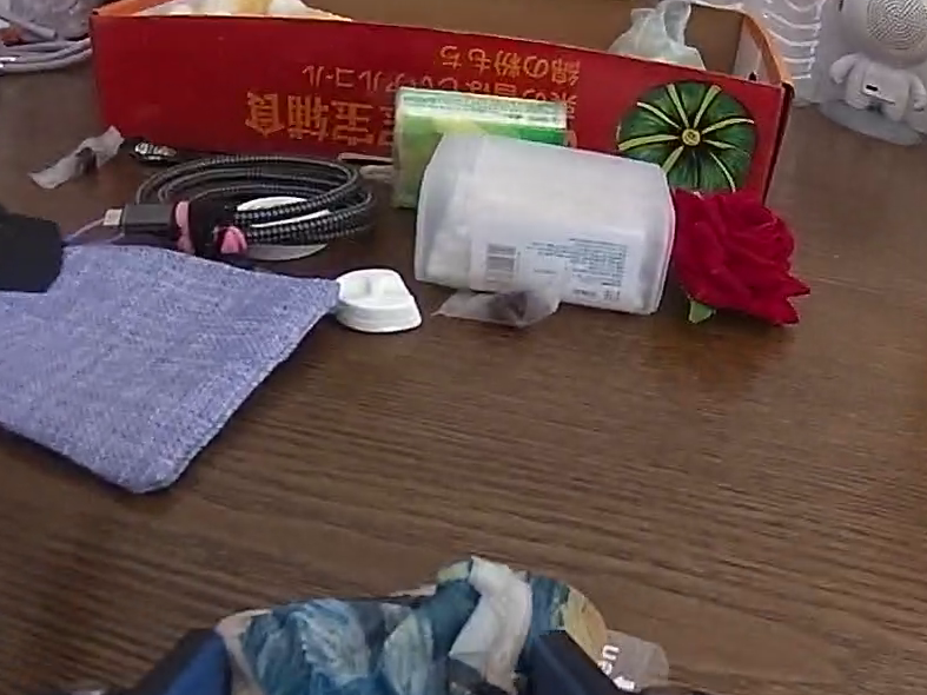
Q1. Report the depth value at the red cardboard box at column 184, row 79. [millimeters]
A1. 388 mm.

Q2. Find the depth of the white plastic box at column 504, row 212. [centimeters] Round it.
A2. 27 cm.

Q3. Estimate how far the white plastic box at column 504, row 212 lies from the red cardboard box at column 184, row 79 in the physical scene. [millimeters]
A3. 203 mm.

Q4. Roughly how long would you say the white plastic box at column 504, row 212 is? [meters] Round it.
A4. 0.08 m.

